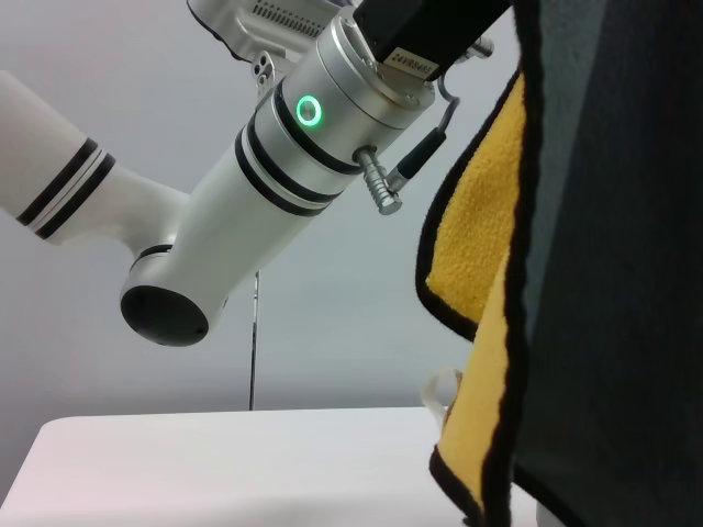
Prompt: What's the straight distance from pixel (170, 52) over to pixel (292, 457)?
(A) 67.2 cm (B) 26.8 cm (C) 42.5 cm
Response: (C) 42.5 cm

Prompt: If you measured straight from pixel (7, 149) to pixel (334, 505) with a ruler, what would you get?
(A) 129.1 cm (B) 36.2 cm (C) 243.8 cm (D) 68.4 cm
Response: (B) 36.2 cm

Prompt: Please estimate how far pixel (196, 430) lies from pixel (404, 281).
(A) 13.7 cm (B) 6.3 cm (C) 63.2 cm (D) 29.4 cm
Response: (D) 29.4 cm

